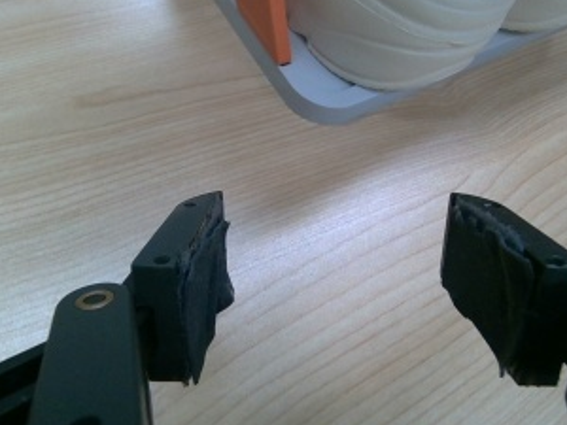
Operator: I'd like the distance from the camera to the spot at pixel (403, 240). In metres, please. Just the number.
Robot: 0.171
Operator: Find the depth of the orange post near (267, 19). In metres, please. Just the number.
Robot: 0.173
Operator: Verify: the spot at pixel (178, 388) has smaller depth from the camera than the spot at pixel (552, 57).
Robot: Yes
